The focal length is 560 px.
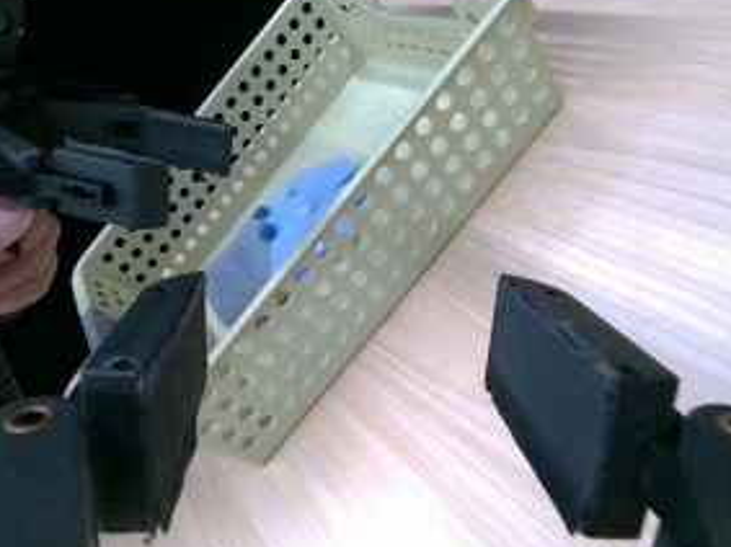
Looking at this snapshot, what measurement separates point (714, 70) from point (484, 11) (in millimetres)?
111

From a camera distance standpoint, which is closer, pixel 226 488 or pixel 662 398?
pixel 662 398

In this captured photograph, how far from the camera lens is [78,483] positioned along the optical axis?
5.4 centimetres

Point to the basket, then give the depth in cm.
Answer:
(393, 181), 27.2 cm

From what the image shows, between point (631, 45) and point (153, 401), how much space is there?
1.078 ft

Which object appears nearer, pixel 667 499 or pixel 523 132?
pixel 667 499

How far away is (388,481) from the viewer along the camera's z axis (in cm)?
26.8

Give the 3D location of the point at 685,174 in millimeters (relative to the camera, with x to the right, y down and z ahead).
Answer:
(138, -44, 264)

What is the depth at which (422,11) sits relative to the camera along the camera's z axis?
44.2 cm

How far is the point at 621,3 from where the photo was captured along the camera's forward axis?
1.103 ft

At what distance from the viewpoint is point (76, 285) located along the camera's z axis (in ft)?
1.234

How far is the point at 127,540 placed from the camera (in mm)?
346

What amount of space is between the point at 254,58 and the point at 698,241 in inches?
12.06

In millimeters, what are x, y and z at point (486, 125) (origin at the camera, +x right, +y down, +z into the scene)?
(60, -76, 295)

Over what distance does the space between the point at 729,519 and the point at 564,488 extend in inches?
1.04

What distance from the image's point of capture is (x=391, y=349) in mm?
305

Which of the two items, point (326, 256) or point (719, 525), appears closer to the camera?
point (719, 525)

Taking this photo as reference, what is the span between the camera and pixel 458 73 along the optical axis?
26.9 centimetres
